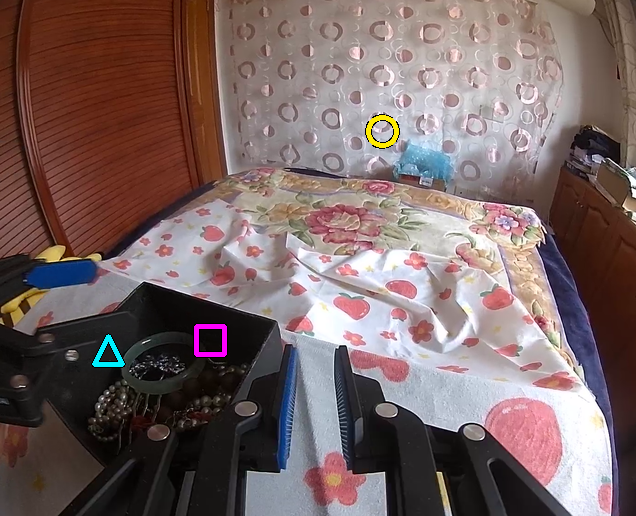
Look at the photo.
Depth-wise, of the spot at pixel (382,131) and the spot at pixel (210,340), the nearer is the spot at pixel (210,340).
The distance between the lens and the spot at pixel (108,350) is 16 cm.
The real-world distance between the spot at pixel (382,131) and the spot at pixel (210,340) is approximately 184 cm.
